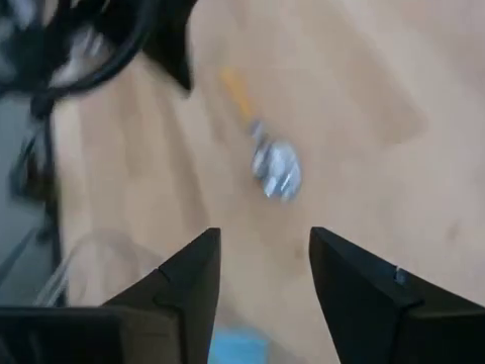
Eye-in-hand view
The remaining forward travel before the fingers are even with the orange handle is 32.7cm.
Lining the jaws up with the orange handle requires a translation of 1.2cm to the left and 3.5cm up.
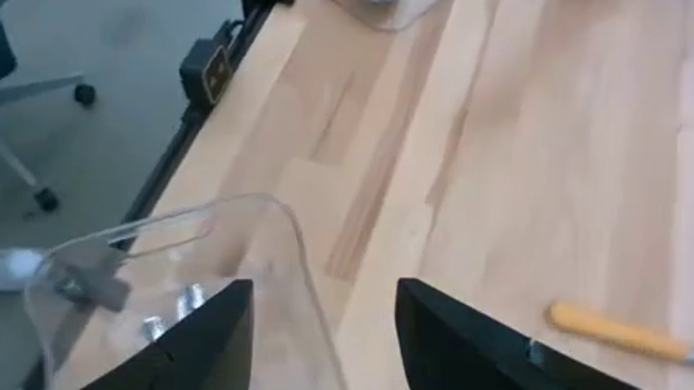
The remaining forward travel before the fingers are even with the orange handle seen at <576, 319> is 22.9cm.
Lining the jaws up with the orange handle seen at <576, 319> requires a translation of 21.8cm to the right and 15.3cm down.
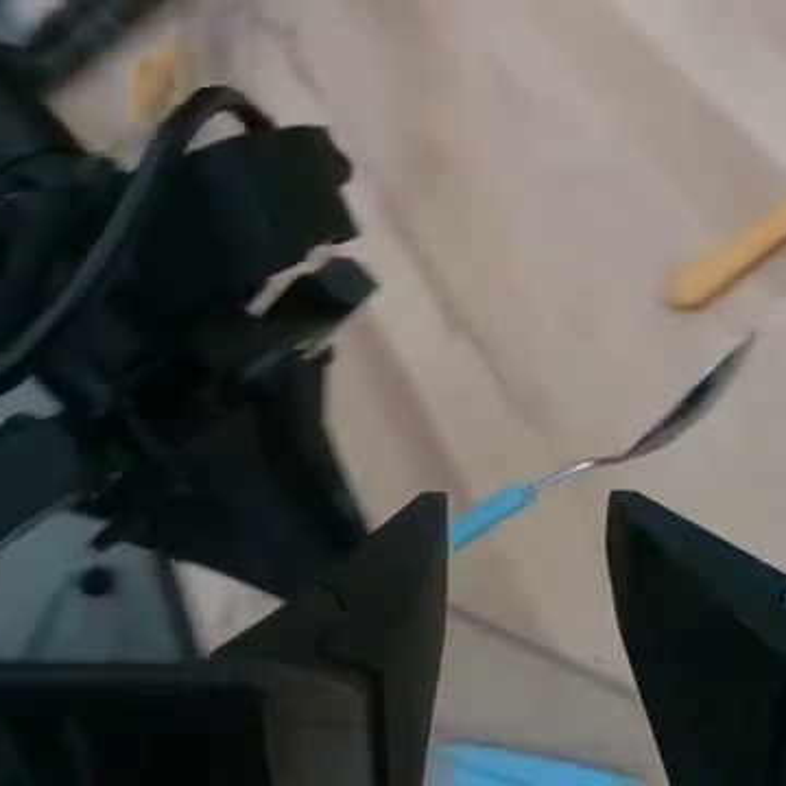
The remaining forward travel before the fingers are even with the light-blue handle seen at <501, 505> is 23.7cm.
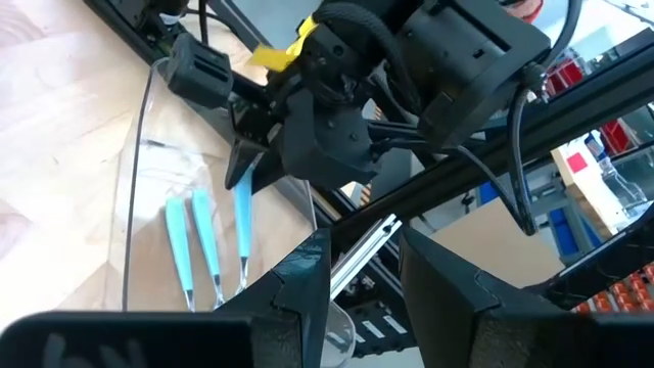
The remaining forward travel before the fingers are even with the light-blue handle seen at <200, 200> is 21.9cm.
